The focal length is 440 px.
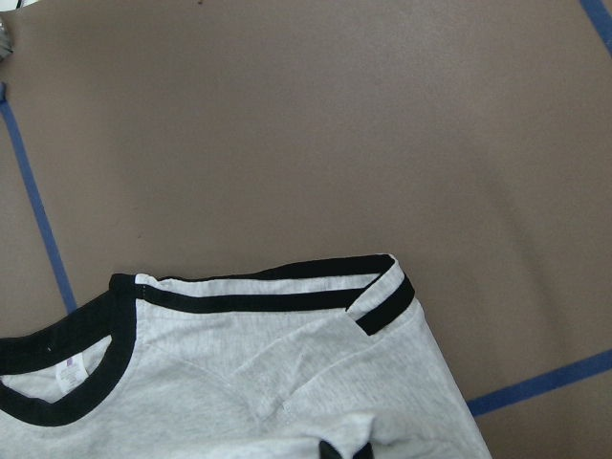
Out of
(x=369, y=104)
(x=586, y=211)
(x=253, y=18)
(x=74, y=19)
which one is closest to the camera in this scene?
(x=586, y=211)

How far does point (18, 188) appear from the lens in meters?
0.348

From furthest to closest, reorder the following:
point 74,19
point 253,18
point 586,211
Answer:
point 74,19, point 253,18, point 586,211

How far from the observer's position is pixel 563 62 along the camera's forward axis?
257 mm

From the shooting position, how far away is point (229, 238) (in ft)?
0.989

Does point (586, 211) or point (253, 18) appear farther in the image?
point (253, 18)

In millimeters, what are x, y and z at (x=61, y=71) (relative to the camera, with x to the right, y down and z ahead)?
(-193, -123, 346)

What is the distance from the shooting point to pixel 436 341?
266 mm

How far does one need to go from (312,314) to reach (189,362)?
0.094 meters

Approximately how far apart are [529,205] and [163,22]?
0.281m

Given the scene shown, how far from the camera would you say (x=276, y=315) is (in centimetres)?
28.7

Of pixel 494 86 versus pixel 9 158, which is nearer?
pixel 494 86

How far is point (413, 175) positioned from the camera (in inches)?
10.80

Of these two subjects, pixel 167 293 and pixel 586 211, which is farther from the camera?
pixel 167 293

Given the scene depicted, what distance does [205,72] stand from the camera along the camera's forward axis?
314 millimetres

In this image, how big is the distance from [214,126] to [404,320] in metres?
0.182

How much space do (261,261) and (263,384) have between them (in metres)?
0.080

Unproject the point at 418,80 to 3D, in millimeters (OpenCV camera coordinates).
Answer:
(70, -92, 277)

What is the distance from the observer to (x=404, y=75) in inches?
11.01

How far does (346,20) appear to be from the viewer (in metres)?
0.291

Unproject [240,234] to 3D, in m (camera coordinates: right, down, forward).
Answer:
(-0.045, 0.005, 0.300)

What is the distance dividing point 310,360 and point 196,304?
0.284ft

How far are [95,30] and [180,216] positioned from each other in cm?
16.6
